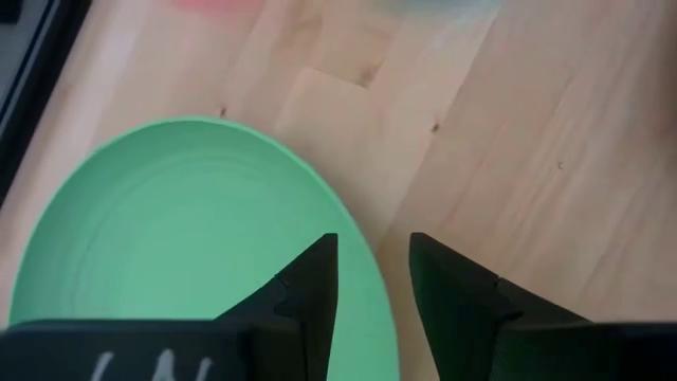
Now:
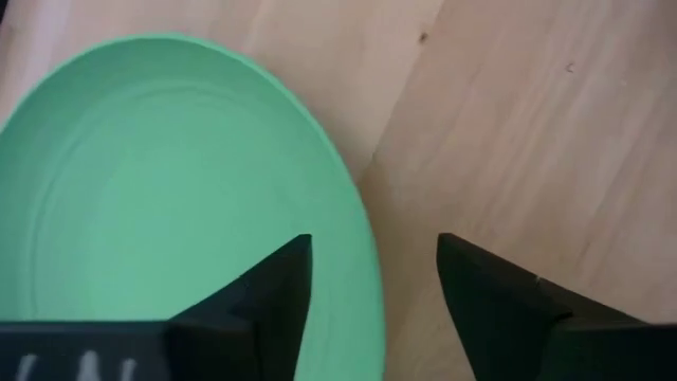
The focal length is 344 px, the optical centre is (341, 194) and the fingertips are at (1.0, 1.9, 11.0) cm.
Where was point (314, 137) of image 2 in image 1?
[330, 203]
